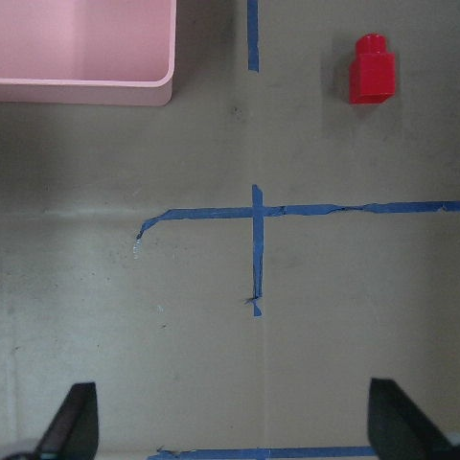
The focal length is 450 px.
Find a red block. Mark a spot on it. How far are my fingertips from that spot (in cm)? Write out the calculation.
Where the fingertips would meet: at (230, 390), depth ≈ 16.0 cm
Red block: at (373, 67), depth ≈ 39.0 cm
Ahead = object depth − fingertip depth = 39.0 − 16.0 = 23.0 cm
Right of the fingertips ≈ 14.2 cm
Down from the fingertips ≈ -20.0 cm
Total distance = √(ahead² + right² + down²) = √(23.0² + 14.2² + (-20.0)²) = 33.6 cm
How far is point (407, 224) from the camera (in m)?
0.430
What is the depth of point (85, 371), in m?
0.442
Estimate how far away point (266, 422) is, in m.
0.442
